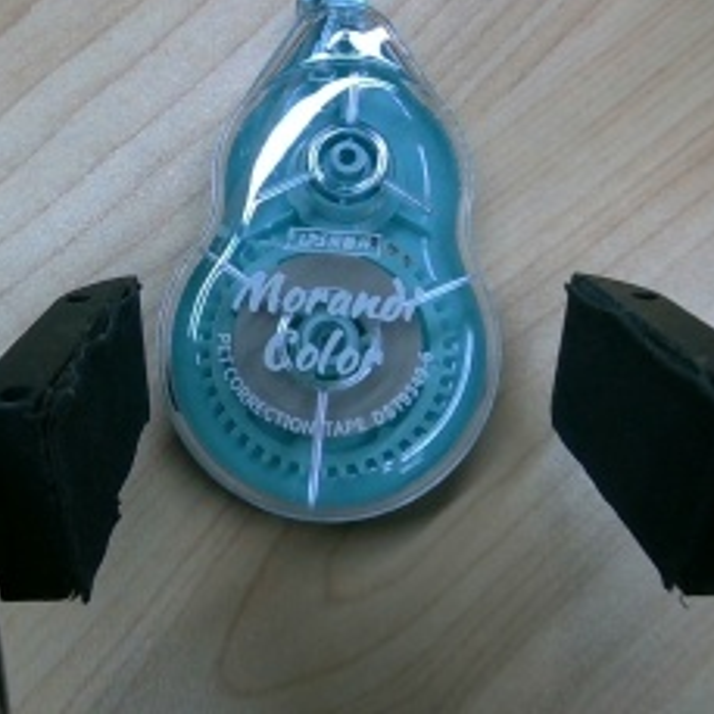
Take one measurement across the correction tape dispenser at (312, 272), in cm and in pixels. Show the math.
Actual size ≈ 7.7 cm
Edges: (267, 62), (365, 519)
Size in pixels = √((365 - 267)² + (519 - 62)²) = 467 px
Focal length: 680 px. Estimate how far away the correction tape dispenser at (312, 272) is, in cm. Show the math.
Distance = focal length · actual size / size in pixels = 680 · 7.7 / 467 = 11.2 cm
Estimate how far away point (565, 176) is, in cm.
11.9
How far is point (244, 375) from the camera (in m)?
0.10
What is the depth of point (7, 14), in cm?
12.4
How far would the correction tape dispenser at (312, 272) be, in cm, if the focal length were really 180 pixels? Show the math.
Distance = focal length · actual size / size in pixels = 180 · 7.7 / 467 = 3.0 cm
